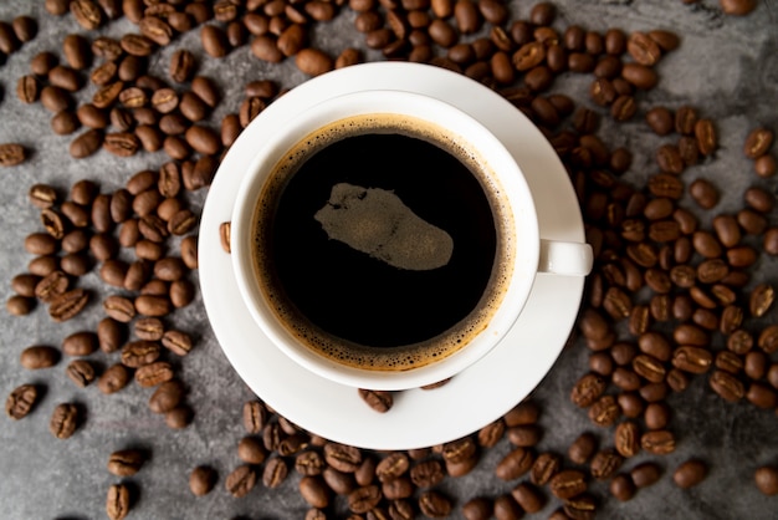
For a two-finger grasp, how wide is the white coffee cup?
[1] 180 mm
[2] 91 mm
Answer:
2
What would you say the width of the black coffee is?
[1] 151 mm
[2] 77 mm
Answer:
2
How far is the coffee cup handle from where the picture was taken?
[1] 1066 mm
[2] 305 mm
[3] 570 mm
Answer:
2
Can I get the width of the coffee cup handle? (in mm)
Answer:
10 mm
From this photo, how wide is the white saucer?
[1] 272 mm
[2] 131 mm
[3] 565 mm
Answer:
2
